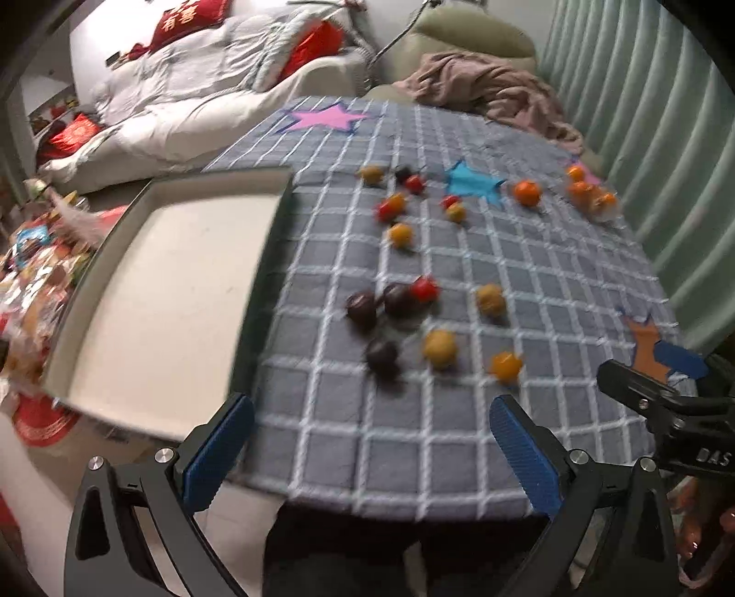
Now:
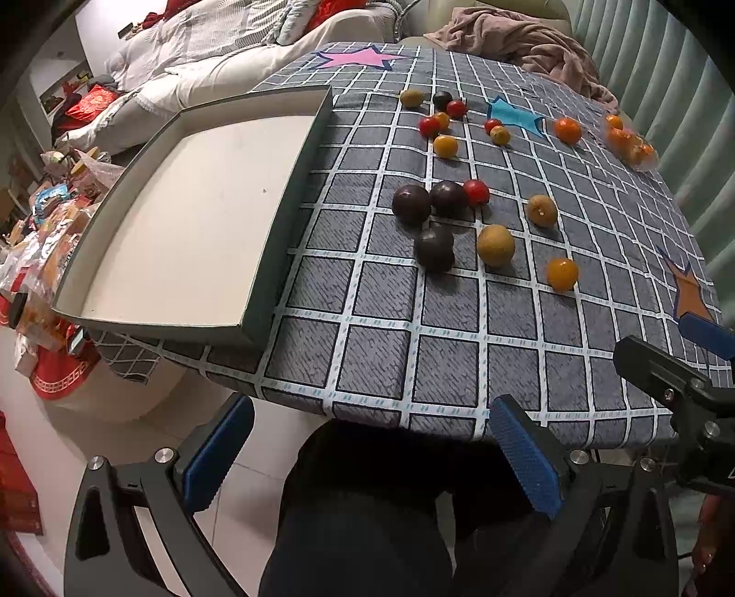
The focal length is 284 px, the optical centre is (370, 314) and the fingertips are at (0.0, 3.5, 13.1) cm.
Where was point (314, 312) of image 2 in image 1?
[278, 417]
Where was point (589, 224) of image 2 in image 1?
[541, 302]
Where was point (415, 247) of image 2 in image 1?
[366, 354]
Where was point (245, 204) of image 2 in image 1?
[214, 301]
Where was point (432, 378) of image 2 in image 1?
[380, 472]
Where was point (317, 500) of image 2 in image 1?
[294, 558]
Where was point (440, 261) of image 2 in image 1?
[388, 370]
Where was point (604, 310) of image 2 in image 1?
[550, 391]
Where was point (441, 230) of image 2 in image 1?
[387, 340]
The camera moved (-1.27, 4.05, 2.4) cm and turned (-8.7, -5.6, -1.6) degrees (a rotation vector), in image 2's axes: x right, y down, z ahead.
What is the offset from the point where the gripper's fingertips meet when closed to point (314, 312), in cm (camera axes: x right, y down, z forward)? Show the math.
Match in image 1: (278, 417)
Lens distortion: too large to triangulate
Depth by eye ≈ 15.8 cm
Right of the camera = (x - centre x) * depth / focal length = (314 - 370) * 15.8 / 284 = -3.1 cm
Down from the camera = (y - centre y) * depth / focal length = (312 - 314) * 15.8 / 284 = -0.1 cm
Offset = (right, down, depth) - fingertips = (-3.1, -0.1, 15.8) - (0.0, 3.5, 13.1) = (-3.1, -3.6, 2.7) cm
Between the fingers? no
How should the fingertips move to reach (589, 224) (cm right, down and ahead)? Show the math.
Match in image 1: (541, 302)
Lens distortion: too large to triangulate
Depth by eye ≈ 19.5 cm
Right of the camera ≈ 20.2 cm
Down from the camera ≈ -8.3 cm
Offset = (right, down, depth) - fingertips = (20.2, -8.3, 19.5) - (0.0, 3.5, 13.1) = (20.2, -11.8, 6.4) cm
Between the fingers? no
